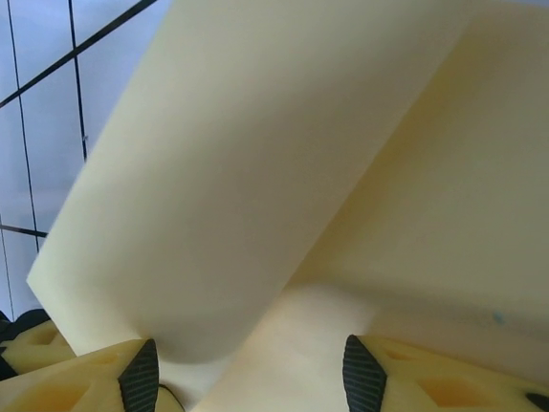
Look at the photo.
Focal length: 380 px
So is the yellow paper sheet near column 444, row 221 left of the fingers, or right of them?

Right

